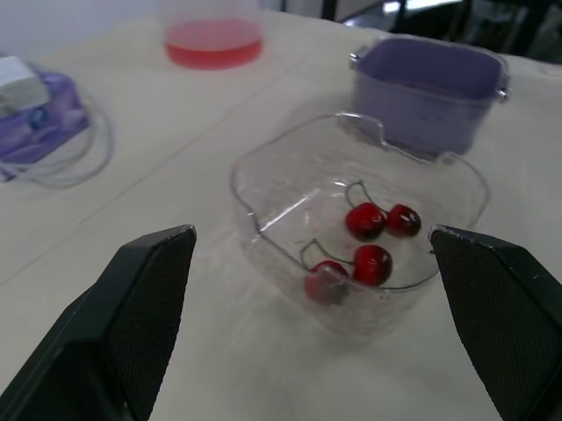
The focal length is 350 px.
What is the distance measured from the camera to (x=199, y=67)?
522 mm

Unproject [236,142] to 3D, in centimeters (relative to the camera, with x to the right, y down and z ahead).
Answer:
(-5.2, -7.7, 39.0)

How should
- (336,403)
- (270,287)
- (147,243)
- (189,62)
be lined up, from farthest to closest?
(189,62), (270,287), (336,403), (147,243)

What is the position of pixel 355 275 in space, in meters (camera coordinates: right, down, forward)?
(0.053, 0.048, 0.256)

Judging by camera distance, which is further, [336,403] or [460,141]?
[460,141]

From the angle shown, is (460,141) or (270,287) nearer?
(270,287)

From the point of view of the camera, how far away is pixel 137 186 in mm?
337

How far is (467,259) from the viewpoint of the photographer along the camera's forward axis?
0.083m

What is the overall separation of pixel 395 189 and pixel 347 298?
0.140 meters

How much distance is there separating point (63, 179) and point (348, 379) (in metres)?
0.320

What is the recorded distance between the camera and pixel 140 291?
65 millimetres

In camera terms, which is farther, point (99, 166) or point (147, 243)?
point (99, 166)

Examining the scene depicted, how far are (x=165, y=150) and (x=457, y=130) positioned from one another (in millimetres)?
308

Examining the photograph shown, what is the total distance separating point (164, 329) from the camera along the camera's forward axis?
0.076 m

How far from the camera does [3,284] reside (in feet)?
0.831

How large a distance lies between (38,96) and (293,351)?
1.120 ft

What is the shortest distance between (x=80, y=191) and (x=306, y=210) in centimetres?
21.7

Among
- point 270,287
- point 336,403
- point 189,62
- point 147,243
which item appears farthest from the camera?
point 189,62

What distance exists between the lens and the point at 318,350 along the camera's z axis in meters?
0.224

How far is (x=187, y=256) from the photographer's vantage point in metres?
0.094

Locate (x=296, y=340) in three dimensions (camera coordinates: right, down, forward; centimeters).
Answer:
(0.9, 8.6, 22.9)

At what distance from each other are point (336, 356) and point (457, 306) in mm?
151

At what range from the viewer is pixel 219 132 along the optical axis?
0.406 m
